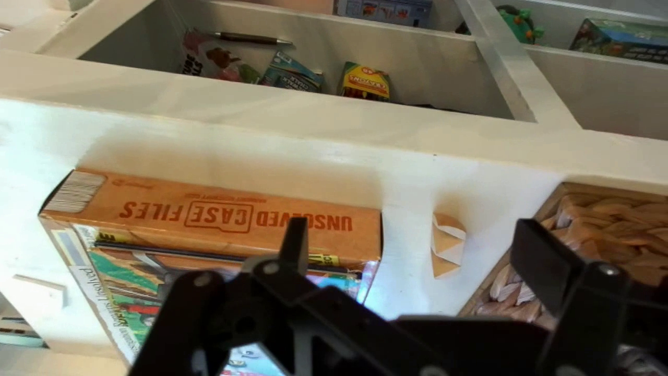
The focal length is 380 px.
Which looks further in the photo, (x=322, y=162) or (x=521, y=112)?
(x=521, y=112)

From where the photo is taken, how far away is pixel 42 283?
1.385 ft

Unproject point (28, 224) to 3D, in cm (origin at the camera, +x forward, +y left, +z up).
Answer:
(35.6, 28.6, -3.3)

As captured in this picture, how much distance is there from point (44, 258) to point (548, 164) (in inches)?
18.80

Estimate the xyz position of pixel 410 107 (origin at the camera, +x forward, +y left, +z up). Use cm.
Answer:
(31.6, -6.1, 6.7)

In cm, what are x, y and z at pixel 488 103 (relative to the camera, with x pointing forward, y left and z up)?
(66.2, -26.2, 14.9)

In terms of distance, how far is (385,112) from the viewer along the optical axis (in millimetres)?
305

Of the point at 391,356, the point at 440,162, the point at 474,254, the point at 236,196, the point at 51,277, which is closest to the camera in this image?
the point at 391,356

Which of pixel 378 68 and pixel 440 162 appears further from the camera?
pixel 378 68

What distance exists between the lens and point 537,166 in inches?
11.04

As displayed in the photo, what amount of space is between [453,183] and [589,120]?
534mm

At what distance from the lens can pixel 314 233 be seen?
290 mm

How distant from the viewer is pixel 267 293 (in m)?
0.11

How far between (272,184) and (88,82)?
0.16 metres

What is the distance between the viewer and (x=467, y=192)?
0.985ft

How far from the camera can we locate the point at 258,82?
2.080 ft

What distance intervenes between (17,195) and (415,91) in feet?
1.82

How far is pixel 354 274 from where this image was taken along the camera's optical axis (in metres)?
0.29

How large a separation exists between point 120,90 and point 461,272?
33.4 centimetres

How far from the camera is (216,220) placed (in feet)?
0.94

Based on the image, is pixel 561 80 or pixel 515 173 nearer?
pixel 515 173

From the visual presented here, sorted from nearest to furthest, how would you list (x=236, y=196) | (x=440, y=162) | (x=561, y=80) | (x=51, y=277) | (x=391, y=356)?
(x=391, y=356), (x=440, y=162), (x=236, y=196), (x=51, y=277), (x=561, y=80)

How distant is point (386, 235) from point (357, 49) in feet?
1.27
